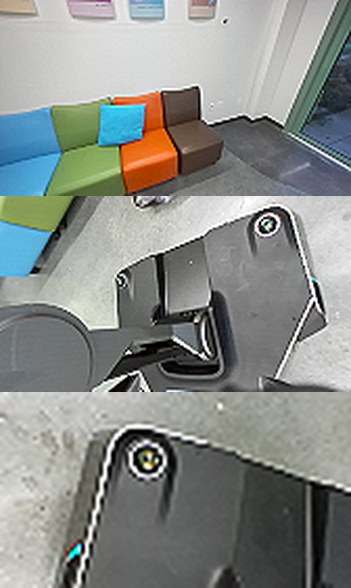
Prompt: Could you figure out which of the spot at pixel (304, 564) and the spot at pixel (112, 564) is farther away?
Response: the spot at pixel (304, 564)

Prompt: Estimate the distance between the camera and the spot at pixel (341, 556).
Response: 61.8 centimeters

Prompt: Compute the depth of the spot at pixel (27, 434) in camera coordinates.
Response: 75.4 centimeters

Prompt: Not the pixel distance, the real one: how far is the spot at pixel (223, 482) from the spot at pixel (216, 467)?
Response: 2.7 centimeters

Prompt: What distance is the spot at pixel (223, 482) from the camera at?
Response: 54.8 centimeters

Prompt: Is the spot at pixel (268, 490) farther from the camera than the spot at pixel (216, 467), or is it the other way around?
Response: the spot at pixel (268, 490)

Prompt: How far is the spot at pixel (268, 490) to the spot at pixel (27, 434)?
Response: 51.7 centimeters

